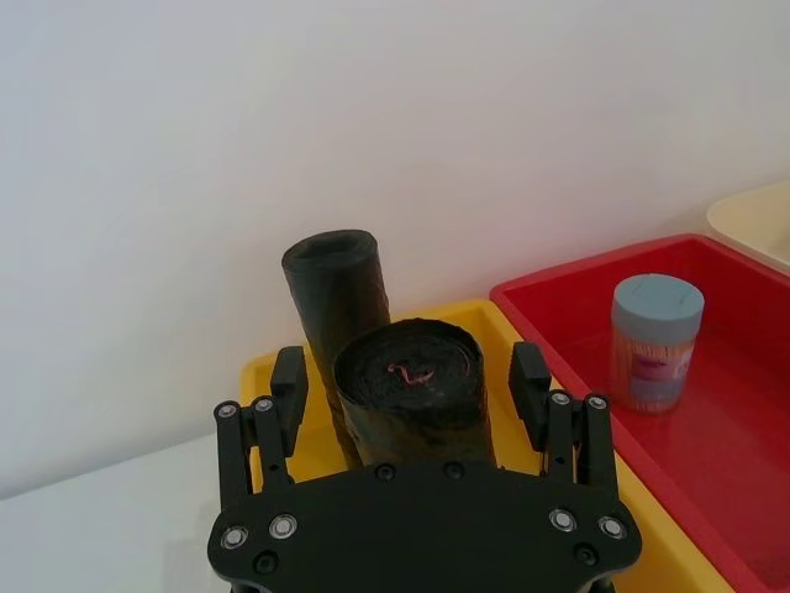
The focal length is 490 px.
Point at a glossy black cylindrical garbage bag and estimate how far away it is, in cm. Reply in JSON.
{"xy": [410, 379], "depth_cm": 15.3}
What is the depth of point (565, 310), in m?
0.38
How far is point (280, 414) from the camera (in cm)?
15.2
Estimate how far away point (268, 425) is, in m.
0.14
